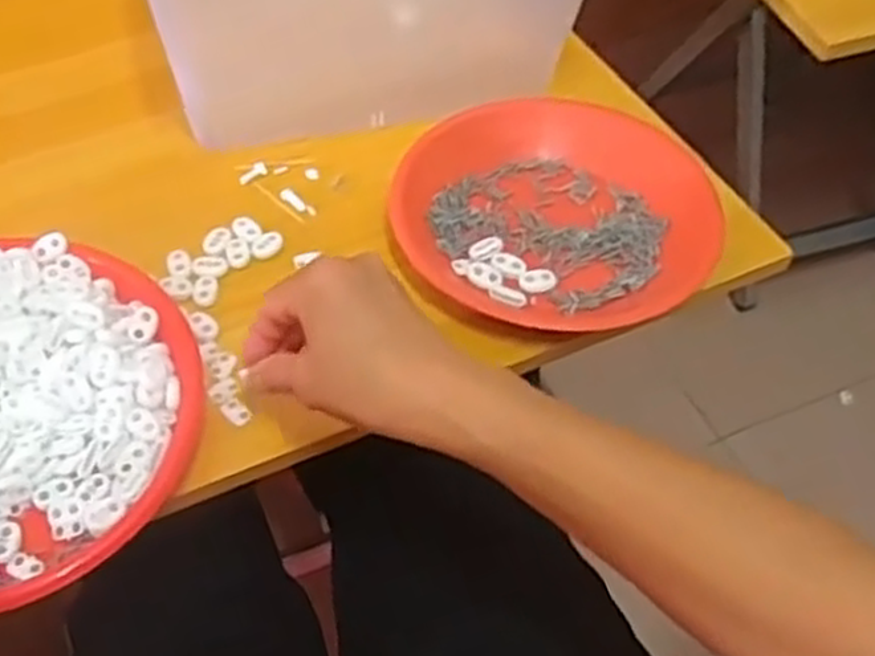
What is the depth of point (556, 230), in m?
0.581
